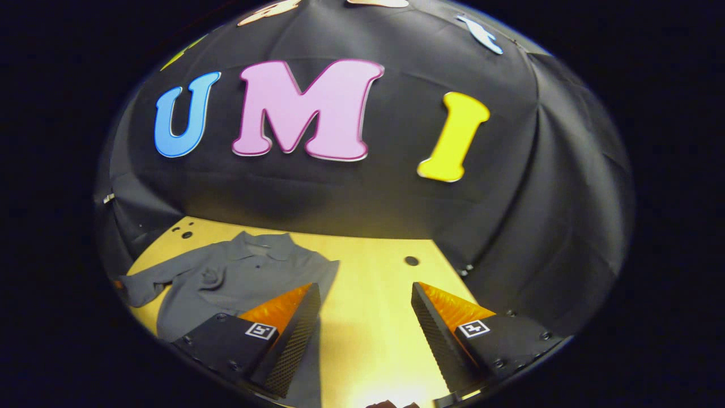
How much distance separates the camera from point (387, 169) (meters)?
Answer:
0.486 metres.
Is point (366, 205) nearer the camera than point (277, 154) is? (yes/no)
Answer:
No.
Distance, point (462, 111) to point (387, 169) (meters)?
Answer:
0.300 metres.
